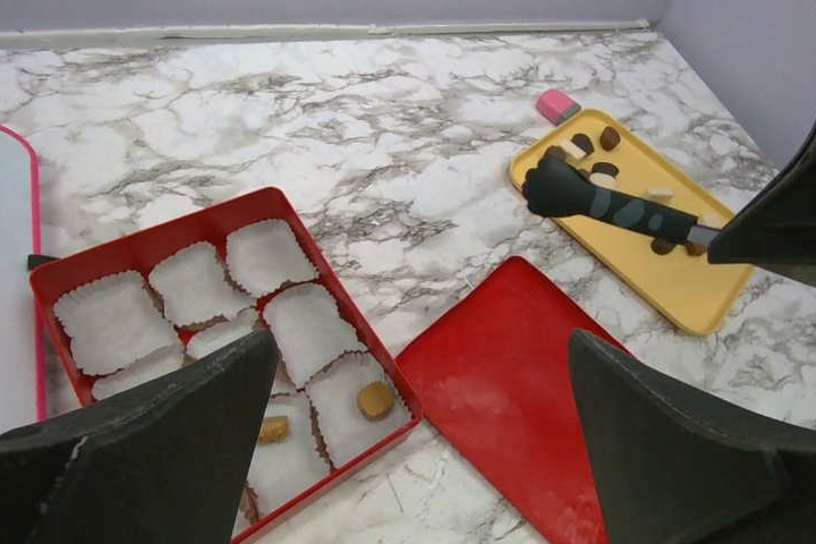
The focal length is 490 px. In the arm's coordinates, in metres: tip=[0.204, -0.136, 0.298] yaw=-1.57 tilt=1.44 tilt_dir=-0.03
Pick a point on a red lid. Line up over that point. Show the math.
Red lid: pixel (484, 368)
Where the gripper would land: (349, 492)
Error right in the picture ≈ 0.116 m
Error up in the picture ≈ 0.112 m
Picture right, in the arm's axes = (cos(yaw), sin(yaw)) = (cos(-1.57), sin(-1.57)) = (0.001, -1.000)
Picture up, in the arm's axes = (-sin(yaw), cos(yaw)) = (1.000, 0.001)
Move = error right × picture right + error up × picture up = 0.116 × (0.001, -1.000) + 0.112 × (1.000, 0.001) = (0.112, -0.116) m
Target = tip + move = (0.204, -0.136) + (0.112, -0.116) = (0.316, -0.252) m
Length of the move = √(0.112² + (-0.116)²) = 0.161 m
Lined up to begin with (within 0.02 m)? 0.161 ≥ 0.02, so no
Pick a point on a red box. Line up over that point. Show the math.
Red box: pixel (134, 252)
Where the gripper would land: (349, 492)
Error right in the picture ≈ -0.196 m
Error up in the picture ≈ 0.173 m
Picture right, in the arm's axes = (cos(yaw), sin(yaw)) = (cos(-1.57), sin(-1.57)) = (0.001, -1.000)
Picture up, in the arm's axes = (-sin(yaw), cos(yaw)) = (1.000, 0.001)
Move = error right × picture right + error up × picture up = -0.196 × (0.001, -1.000) + 0.173 × (1.000, 0.001) = (0.173, 0.196) m
Target = tip + move = (0.204, -0.136) + (0.173, 0.196) = (0.377, 0.060) m
Length of the move = √(0.173² + 0.196²) = 0.261 m
Lined up to begin with (within 0.02 m)? 0.261 ≥ 0.02, so no
